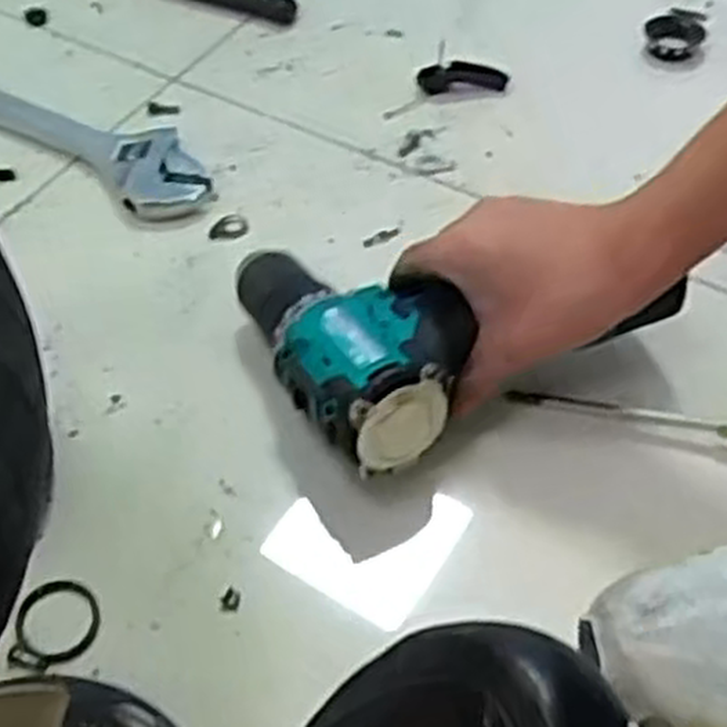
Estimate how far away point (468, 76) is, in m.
0.706
